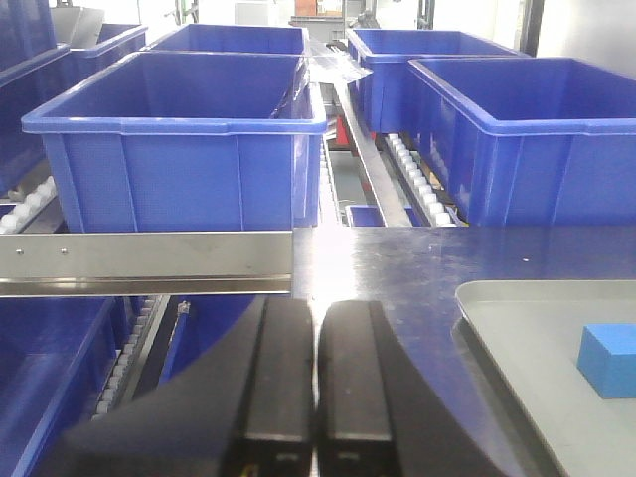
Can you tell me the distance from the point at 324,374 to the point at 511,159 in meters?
0.580

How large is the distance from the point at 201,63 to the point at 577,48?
935 millimetres

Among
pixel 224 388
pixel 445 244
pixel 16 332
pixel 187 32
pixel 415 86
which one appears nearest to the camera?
pixel 224 388

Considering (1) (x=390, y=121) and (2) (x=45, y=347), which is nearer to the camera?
(1) (x=390, y=121)

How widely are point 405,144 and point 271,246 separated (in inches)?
19.57

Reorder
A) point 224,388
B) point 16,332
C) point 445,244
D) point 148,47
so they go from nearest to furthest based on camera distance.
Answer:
point 224,388, point 445,244, point 148,47, point 16,332

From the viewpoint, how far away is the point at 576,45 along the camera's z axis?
4.065 feet

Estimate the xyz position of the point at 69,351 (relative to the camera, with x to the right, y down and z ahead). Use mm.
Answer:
(-572, 325, 1197)

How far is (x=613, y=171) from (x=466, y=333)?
0.366m

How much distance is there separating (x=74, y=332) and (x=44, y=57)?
65.1 cm

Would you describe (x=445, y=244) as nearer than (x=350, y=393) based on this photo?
No

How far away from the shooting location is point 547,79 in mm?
1001

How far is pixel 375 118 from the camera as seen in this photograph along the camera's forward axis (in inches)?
41.79

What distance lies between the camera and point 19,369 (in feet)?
3.774

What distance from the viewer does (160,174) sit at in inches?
23.48

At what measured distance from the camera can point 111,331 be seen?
44.54 inches

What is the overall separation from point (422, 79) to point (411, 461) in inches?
34.34

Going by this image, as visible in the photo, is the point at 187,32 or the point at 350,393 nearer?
the point at 350,393

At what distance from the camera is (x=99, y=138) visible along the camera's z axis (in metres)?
0.568

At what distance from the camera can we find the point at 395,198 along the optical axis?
2.386 feet

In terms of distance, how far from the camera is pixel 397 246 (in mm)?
566

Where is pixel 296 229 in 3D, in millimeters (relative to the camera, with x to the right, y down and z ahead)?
(-12, 15, 619)

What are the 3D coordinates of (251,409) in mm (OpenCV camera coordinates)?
(-8, 30, 77)
